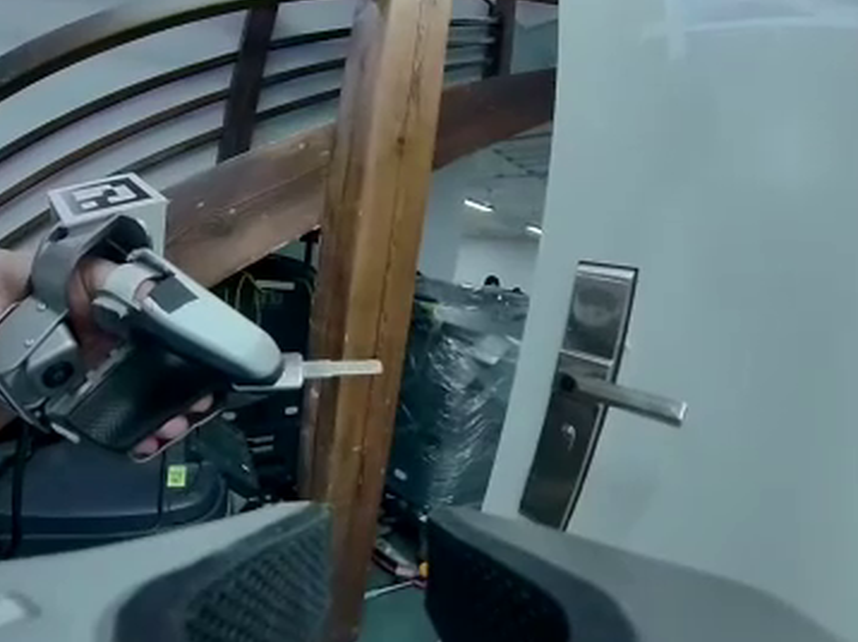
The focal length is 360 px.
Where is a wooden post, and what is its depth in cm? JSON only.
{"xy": [389, 106], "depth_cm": 59.0}
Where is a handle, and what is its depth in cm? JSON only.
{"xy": [645, 406], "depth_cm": 27.1}
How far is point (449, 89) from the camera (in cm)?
82.7
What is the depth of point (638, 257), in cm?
32.6
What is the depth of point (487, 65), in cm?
228.8
